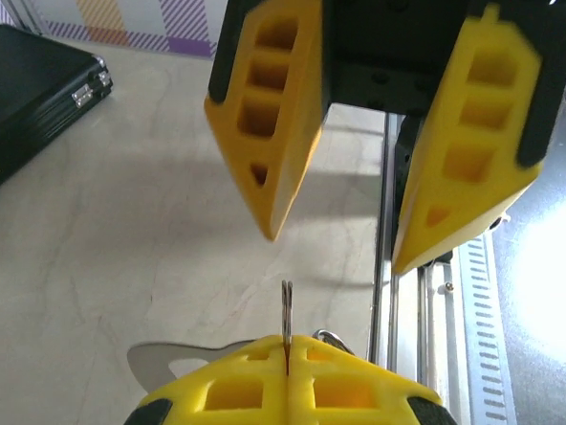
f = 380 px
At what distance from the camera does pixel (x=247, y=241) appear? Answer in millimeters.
451 millimeters
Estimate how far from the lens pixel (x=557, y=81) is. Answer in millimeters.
86 millimeters
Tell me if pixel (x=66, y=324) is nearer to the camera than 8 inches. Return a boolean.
false
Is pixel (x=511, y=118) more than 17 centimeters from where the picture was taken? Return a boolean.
false
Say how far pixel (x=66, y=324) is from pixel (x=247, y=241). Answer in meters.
0.209 meters
